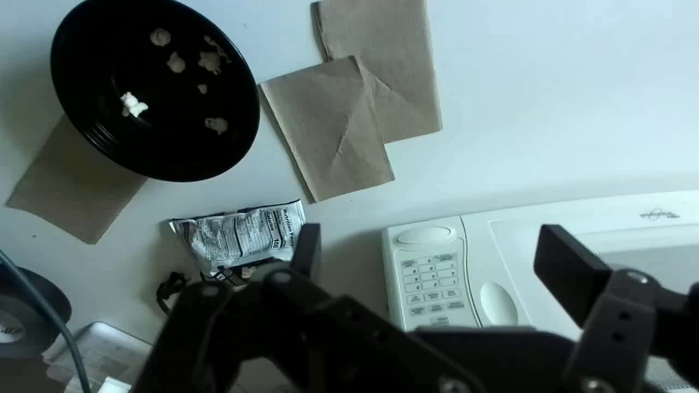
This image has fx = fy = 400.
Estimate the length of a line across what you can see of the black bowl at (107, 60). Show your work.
Actual size ≈ 17.8 cm
Edges: (55, 90), (256, 90)
Apparent size = 256 - 55 = 201 px
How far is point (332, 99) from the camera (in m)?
0.43
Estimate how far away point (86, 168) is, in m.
0.48
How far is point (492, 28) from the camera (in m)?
0.39
